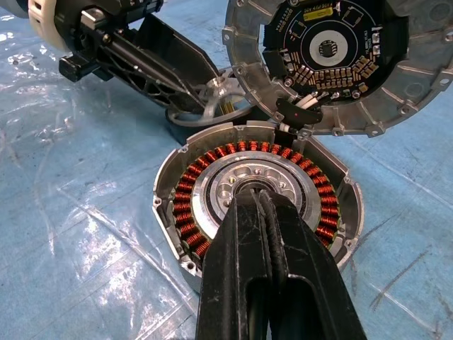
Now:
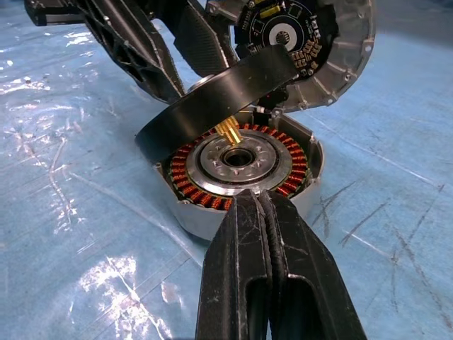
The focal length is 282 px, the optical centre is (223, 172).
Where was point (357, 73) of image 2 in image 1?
[419, 106]
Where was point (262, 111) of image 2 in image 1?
[286, 130]
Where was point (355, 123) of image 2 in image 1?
[390, 138]
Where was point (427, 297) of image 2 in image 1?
out of view
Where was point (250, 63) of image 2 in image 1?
moved
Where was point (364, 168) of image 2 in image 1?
[401, 201]
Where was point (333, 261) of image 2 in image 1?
on the gripper
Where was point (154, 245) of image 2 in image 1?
[151, 293]
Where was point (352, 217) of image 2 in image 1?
[386, 270]
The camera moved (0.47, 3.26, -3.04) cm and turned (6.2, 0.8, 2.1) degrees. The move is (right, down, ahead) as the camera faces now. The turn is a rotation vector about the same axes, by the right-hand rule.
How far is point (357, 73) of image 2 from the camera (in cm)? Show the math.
Same point in image 1: (419, 106)
Lens distortion: small
Without the rotation = (419, 106) rotated by (-6.2, -0.8, -2.1) degrees = (407, 131)
Disparity in y = 131 - 73 = 58 px
Pixels from centre = 131 - 172 = -41 px
Depth = (focal length * move down - pixels from centre * move ahead) / disparity = (282 * 3.26 - (-41) * (-3.04)) / 58 = (919.32 - 124.64) / 58 = 794.68 / 58 = 13.7 cm
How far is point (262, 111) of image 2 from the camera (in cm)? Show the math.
Same point in image 1: (286, 130)
Lens distortion: small
Without the rotation = (286, 130) rotated by (-6.2, -0.8, -2.1) degrees = (280, 159)
Disparity in y = 159 - 111 = 48 px
Pixels from centre = 159 - 172 = -13 px
Depth = (focal length * move down - pixels from centre * move ahead) / disparity = (282 * 3.26 - (-13) * (-3.04)) / 48 = (919.32 - 39.52) / 48 = 879.8 / 48 = 18.3 cm
